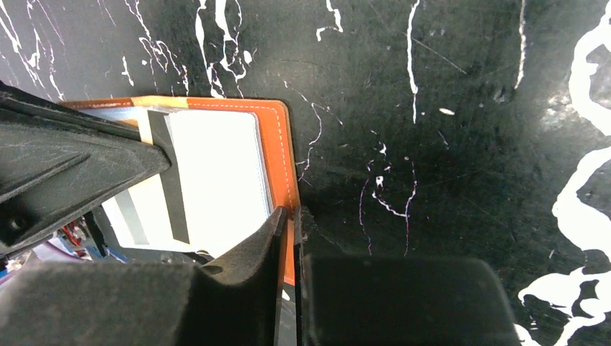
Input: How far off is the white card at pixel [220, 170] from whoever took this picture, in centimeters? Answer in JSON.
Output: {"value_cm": 15.5}
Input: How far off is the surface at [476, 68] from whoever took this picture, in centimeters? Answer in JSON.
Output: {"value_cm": 8.8}
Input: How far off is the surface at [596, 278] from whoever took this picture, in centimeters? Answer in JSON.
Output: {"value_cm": 9.7}
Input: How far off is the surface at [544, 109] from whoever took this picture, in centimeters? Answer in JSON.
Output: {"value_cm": 8.4}
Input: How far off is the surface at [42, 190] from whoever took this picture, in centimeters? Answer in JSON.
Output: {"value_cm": 14.7}
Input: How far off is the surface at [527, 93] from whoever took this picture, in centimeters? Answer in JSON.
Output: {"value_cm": 8.5}
